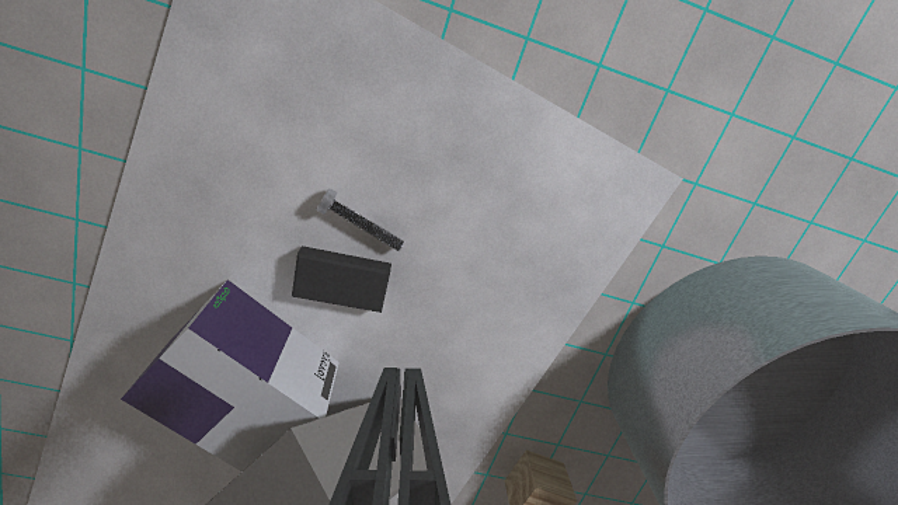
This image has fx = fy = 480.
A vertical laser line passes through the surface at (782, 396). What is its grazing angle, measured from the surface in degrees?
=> roughly 90 deg
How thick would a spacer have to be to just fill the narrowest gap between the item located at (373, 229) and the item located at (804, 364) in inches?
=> roughly 5 inches
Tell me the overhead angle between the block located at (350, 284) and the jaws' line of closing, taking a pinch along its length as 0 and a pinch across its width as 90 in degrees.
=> roughly 12 deg
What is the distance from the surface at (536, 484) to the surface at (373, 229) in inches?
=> roughly 6 inches
